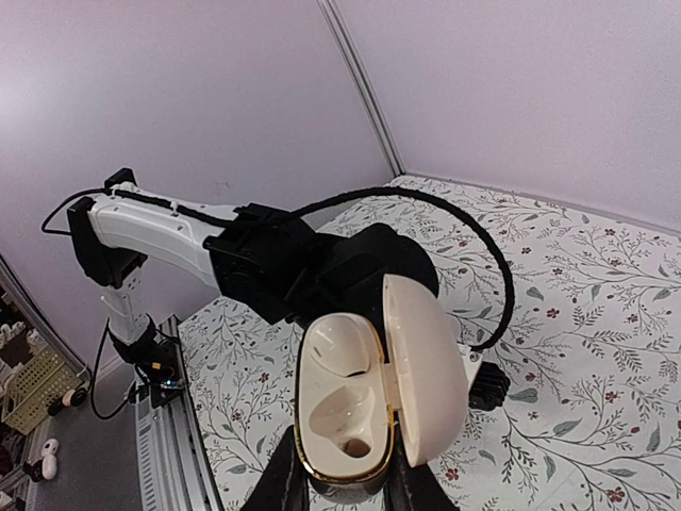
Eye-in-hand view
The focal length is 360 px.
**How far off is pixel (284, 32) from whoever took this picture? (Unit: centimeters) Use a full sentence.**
The distance between the lens and pixel (284, 32) is 77.8 cm.

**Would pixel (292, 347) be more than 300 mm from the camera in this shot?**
Yes.

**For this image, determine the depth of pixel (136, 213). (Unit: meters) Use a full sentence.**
The z-distance from the camera to pixel (136, 213) is 0.309 m.

